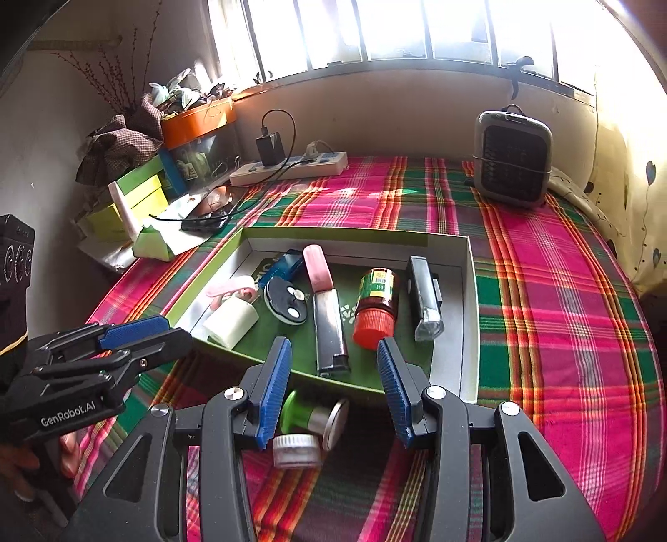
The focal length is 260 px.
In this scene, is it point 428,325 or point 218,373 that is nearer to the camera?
point 428,325

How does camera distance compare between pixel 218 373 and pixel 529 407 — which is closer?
pixel 529 407

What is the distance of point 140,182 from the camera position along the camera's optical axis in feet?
1.480

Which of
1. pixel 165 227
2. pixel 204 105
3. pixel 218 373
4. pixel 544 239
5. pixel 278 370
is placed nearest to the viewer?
pixel 278 370

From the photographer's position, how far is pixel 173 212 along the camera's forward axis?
0.356m

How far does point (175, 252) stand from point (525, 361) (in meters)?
0.400

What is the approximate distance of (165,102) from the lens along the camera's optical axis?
17.72 inches

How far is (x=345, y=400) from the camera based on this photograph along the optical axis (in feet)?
0.447

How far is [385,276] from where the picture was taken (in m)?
0.189

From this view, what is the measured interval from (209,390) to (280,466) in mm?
96

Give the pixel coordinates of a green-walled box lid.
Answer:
(470,317)

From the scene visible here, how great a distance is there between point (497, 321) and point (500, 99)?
462 millimetres

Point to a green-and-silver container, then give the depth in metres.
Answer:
[317, 417], 0.129 metres

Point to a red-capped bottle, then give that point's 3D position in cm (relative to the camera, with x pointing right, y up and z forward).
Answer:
(375, 307), at (3.0, -1.9, 17.3)

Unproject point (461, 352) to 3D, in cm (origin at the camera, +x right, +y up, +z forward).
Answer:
(9.3, -5.2, 16.3)

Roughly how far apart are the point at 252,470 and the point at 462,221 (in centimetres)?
33.0

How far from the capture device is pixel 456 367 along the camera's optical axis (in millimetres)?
156

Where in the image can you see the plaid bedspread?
(563, 300)

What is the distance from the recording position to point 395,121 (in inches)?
18.21

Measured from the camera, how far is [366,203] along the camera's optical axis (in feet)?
1.124

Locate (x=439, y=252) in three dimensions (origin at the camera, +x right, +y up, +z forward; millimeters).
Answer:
(98, 25, 218)
